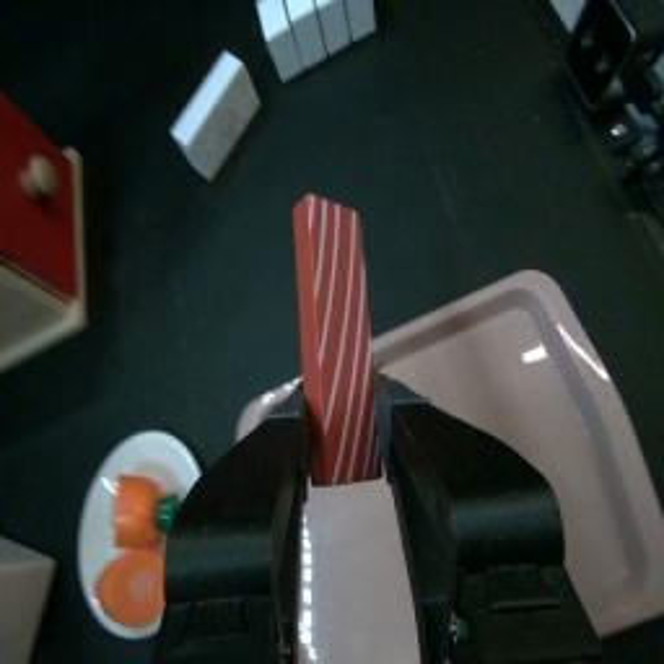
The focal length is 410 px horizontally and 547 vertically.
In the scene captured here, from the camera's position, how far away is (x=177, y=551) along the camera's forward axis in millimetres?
70

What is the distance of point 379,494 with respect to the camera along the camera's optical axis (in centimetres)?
26.8

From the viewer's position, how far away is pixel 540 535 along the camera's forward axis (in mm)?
71

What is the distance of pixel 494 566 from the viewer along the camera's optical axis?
0.071m

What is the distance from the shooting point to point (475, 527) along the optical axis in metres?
0.071

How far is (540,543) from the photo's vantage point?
0.234ft

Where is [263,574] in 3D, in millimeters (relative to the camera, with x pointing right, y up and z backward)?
(-12, -31, -69)

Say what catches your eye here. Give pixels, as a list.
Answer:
- pink plate (533, 390)
- salmon (341, 333)

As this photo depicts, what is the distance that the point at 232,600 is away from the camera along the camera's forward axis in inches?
2.74

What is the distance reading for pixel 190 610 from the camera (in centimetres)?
6.9

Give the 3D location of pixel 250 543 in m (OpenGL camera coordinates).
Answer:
(-0.014, -0.027, -0.070)
